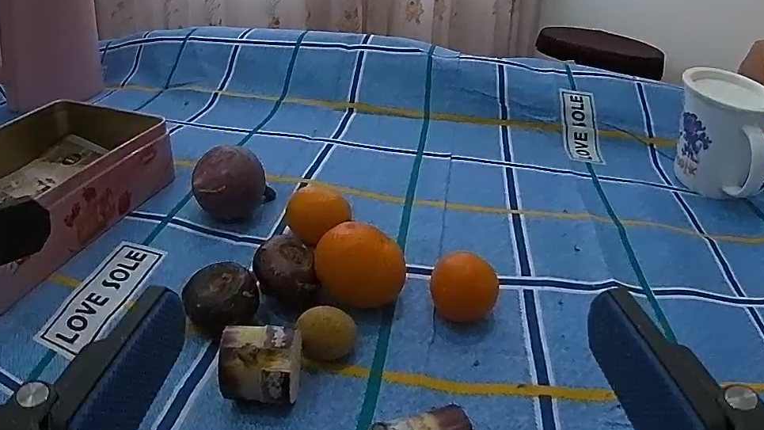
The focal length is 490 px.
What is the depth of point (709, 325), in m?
0.22
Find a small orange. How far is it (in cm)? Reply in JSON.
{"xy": [465, 282], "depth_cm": 22.8}
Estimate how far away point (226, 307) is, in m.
0.21
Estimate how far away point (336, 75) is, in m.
0.52
